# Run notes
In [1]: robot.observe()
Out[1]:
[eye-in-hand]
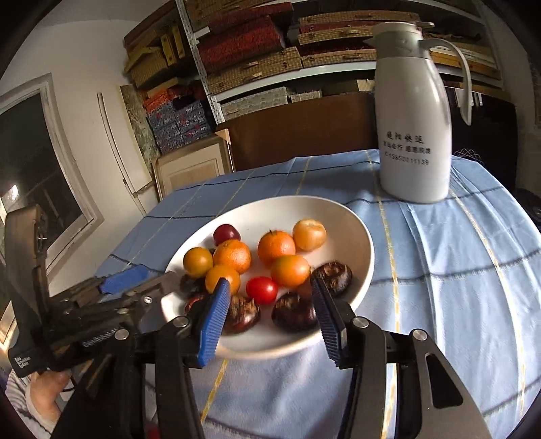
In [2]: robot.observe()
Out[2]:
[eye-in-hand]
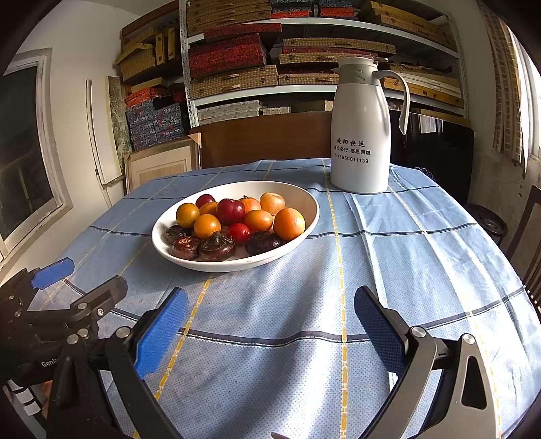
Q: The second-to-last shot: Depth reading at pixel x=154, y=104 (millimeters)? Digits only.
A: 1148
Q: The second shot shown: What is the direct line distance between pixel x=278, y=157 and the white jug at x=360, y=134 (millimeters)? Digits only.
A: 877
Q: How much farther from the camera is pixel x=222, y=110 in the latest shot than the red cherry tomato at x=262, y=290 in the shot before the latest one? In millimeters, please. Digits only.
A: 916
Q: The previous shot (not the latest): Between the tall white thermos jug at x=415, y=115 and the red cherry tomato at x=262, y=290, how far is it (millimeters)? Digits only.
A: 304
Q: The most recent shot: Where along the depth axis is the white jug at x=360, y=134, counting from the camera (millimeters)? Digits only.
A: 348
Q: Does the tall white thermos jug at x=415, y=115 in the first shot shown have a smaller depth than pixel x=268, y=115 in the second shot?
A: yep
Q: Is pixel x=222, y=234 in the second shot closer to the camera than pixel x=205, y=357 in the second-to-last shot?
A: nope
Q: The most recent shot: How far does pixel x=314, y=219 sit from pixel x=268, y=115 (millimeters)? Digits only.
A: 1041
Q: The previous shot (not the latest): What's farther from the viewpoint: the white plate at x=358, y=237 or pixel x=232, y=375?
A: white plate at x=358, y=237
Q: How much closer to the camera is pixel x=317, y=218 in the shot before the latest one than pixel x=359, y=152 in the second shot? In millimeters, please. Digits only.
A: 71
